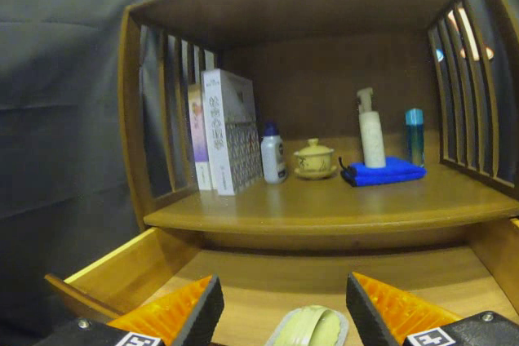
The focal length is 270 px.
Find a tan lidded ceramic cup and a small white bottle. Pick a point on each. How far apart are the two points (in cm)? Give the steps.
Tan lidded ceramic cup: at (314, 159), depth ≈ 50.0 cm
Small white bottle: at (272, 153), depth ≈ 50.3 cm
Difference in the image plane ≈ 8.1 cm
Depth difference = 50.3 − 50.0 = 0.3 cm
Total distance = √(difference in the image plane² + depth difference²) = √(8.1² + 0.3²) = 8.1 cm
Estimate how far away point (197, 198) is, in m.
0.449
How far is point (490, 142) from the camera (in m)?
0.310
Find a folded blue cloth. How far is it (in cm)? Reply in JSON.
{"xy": [383, 173], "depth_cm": 43.6}
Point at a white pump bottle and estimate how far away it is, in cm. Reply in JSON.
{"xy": [371, 130], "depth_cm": 50.5}
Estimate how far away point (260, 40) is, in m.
0.559
